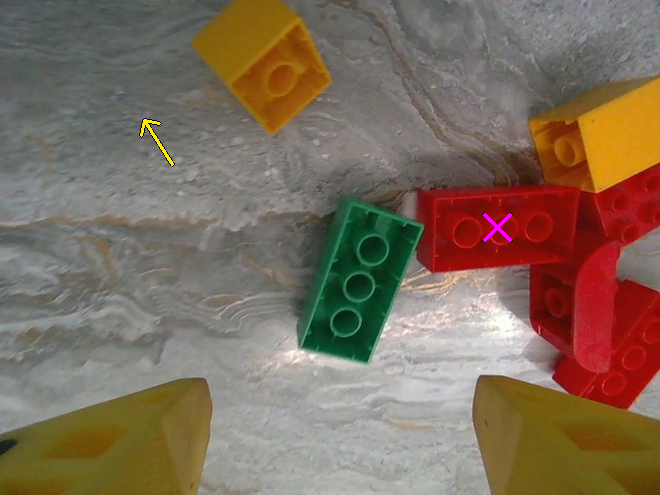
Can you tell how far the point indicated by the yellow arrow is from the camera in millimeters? about 155 millimeters
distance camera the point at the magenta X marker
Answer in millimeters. about 170 millimeters
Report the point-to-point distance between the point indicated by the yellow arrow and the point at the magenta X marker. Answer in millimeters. about 149 millimeters
